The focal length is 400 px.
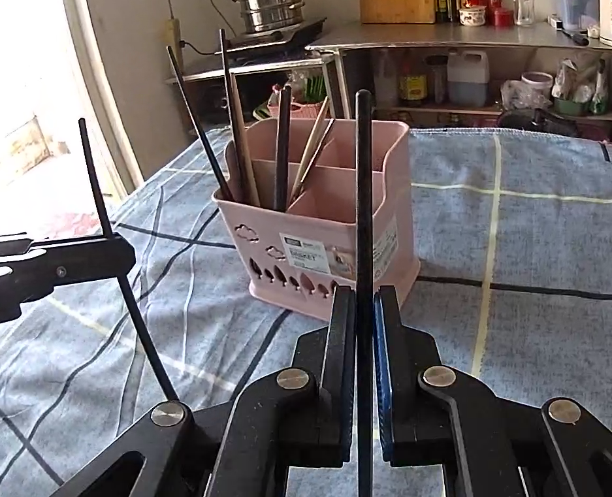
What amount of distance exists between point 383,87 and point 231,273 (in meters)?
1.29

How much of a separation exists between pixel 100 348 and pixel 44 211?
2.69 metres

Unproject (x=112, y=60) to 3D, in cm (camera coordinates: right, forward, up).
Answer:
(-73.0, 122.5, 64.7)

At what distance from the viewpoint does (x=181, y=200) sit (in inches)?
21.99

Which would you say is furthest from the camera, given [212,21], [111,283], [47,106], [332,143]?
[47,106]

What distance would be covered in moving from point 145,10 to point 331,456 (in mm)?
1643

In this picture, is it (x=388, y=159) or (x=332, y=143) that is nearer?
(x=388, y=159)

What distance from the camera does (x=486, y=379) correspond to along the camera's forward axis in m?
0.25

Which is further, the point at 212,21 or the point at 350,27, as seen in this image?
the point at 212,21

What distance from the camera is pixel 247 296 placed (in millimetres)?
384

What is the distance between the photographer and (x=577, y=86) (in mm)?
1124

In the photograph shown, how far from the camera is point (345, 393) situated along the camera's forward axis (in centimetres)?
8.0

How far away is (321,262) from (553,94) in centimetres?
136.3

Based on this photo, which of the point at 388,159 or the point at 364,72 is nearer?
the point at 388,159

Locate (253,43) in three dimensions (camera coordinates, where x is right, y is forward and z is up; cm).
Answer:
(-20.1, 127.0, 70.6)

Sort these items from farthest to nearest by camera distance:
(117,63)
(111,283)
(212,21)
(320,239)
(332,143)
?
(212,21) → (117,63) → (111,283) → (332,143) → (320,239)

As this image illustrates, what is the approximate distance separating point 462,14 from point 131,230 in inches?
50.43

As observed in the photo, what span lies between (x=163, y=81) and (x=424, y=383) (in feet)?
5.39

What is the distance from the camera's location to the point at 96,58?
3.911 feet

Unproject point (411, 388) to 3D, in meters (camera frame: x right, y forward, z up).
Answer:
(0.021, 0.077, -0.029)

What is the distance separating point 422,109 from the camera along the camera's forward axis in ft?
4.72

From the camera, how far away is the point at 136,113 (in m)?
1.39

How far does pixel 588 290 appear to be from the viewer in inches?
11.00
